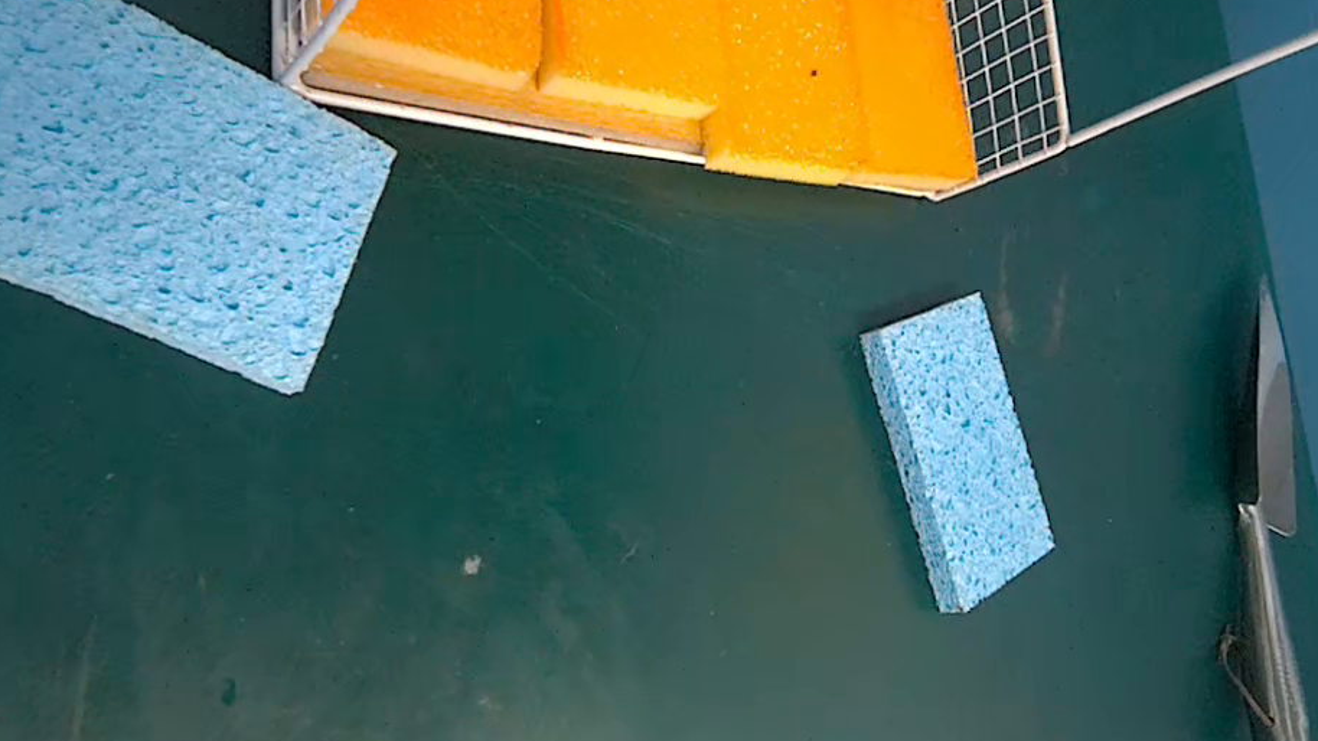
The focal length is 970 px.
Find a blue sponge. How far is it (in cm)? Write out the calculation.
Position in the image: (28, 134)
Opposite edges: (32, 288), (174, 32)
Apparent size = √((174 - 32)² + (288 - 32)²) = 293 px
Real size ≈ 7.0 cm
Distance from the camera = focal length · real size / apparent size = 970 · 7.0 / 293 = 23.2 cm
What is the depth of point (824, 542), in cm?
38.6
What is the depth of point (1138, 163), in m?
0.600
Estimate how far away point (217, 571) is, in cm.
25.6
